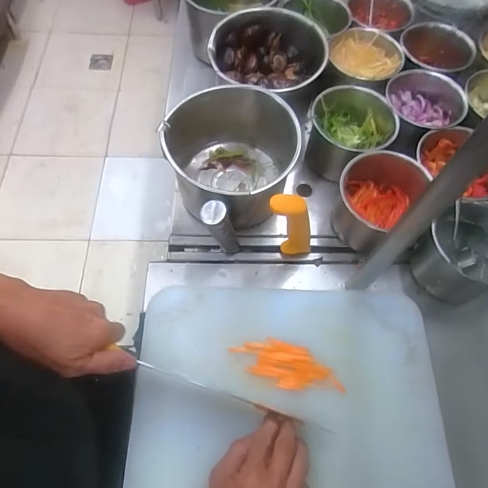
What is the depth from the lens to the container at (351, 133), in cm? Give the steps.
Edge pixels: (336, 85), (335, 182)
Physical span across the view ~ 14.8 cm
Span in the image = sqrt((336 - 335)**2 + (182 - 85)**2) = 97 px
Focal length ~ 380 px
Distance from the camera = focal length * physical span / span in the image = 380 * 14.8 / 97 = 58.0 cm
